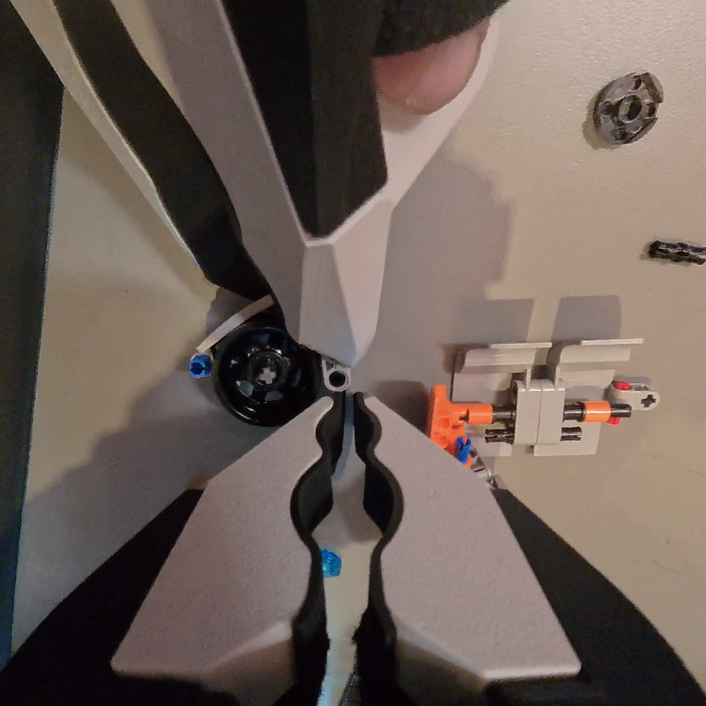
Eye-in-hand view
From the camera, how far is point [683, 469]?
=> Around 0.190 m.
What's the distance from my viewpoint to point [421, 369]?
=> I'd estimate 0.176 m.
Which of these is closer to the viewer: point [392, 276] or point [487, 607]?
=> Point [487, 607] is nearer the lens.
Estimate the camera's range to point [432, 109].
=> Its depth is about 0.085 m.
I want to know how far point [645, 264] is from the camera.
=> It's about 0.164 m away.
From this vantage point, how far off is point [300, 559]?
=> Looks like 0.074 m.
